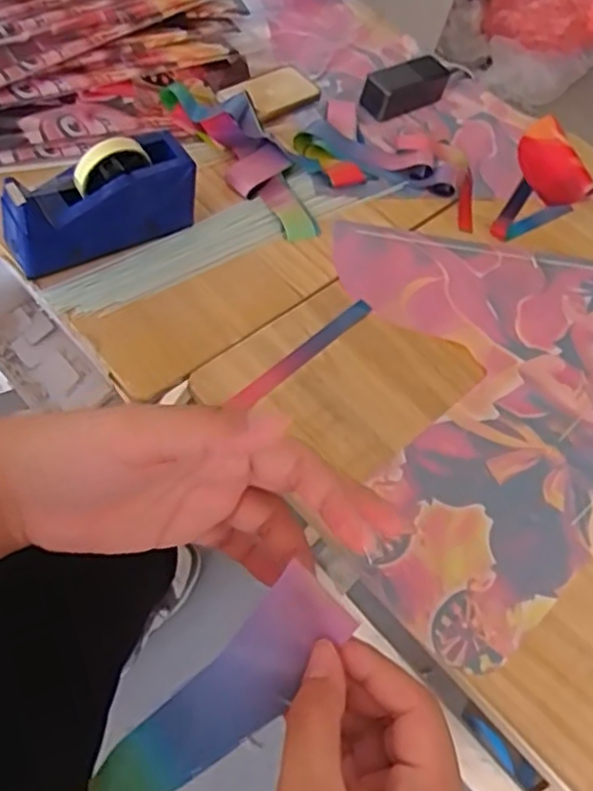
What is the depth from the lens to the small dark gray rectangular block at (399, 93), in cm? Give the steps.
Edges: (358, 104), (450, 70)
Real size across the line of sight ≈ 14.5 cm
Size in pixels = √((450 − 358)² + (104 − 70)²) = 98 px
Focal length ≈ 690 px
Depth = focal length × real size ÷ size in pixels = 690 × 14.5 ÷ 98 = 102.1 cm
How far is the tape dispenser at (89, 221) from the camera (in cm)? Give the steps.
Edges: (2, 236), (196, 174)
Real size across the line of sight ≈ 22.6 cm
Size in pixels = √((196 − 2)² + (236 − 174)²) = 204 px
Depth = focal length × real size ÷ size in pixels = 690 × 22.6 ÷ 204 = 76.4 cm
